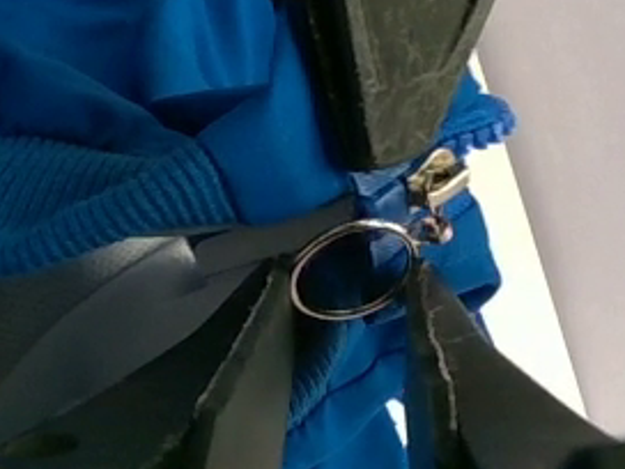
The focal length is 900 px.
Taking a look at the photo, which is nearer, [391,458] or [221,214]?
[221,214]

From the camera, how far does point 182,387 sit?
9.3 centimetres

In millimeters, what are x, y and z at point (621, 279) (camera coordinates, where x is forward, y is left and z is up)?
(751, -263, -38)

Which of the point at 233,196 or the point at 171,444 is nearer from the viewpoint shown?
the point at 171,444

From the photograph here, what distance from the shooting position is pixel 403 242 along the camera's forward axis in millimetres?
147

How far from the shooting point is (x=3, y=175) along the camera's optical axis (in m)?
0.133

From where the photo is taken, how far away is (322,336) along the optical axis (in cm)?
15.4

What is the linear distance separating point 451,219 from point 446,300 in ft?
0.125

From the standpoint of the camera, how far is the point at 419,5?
0.128m

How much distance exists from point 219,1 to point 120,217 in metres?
0.200

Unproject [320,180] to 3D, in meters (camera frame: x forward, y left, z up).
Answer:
(0.133, -0.001, 0.008)

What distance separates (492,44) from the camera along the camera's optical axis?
771 millimetres

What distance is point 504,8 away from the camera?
0.759 metres

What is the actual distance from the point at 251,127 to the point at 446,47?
0.033 meters

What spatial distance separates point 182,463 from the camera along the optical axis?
2.95 inches

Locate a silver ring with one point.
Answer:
(299, 279)

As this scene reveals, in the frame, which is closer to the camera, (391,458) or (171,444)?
(171,444)

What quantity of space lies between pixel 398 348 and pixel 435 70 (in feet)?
0.199
